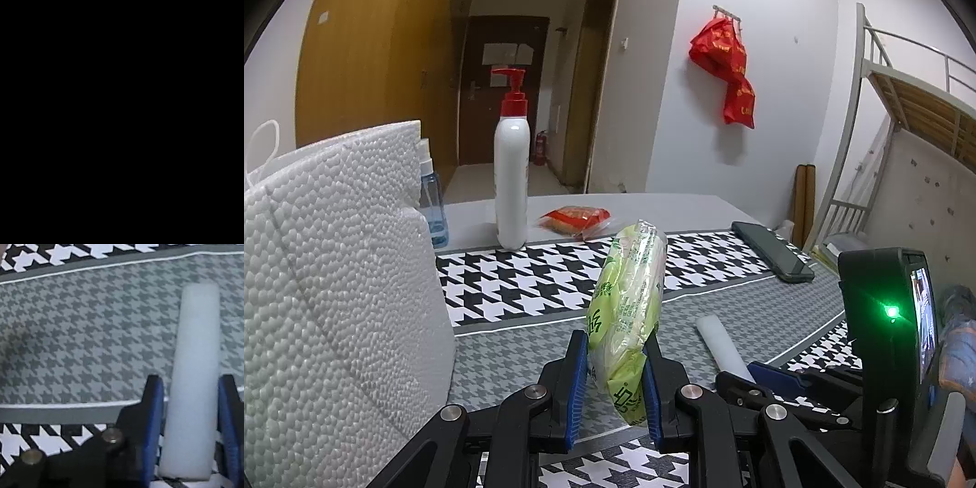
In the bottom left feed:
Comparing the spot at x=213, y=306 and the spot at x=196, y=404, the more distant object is the spot at x=213, y=306.
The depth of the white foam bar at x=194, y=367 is 126 mm.
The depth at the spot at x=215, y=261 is 171 mm.
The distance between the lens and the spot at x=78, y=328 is 166 mm.
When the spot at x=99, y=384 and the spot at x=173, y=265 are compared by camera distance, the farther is the spot at x=173, y=265.
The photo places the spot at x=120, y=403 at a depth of 137 mm.
